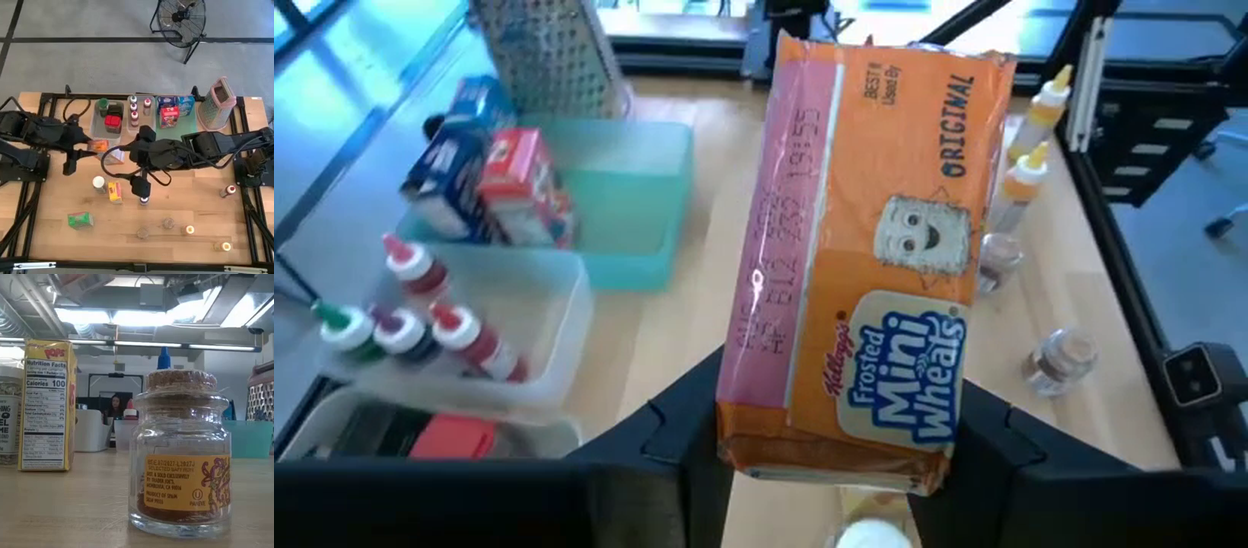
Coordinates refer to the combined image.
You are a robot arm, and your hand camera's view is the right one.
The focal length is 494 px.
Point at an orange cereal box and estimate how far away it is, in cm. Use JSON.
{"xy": [867, 260], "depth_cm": 7.3}
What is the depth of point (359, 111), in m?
2.05
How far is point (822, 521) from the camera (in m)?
0.38
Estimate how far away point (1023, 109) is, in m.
0.67
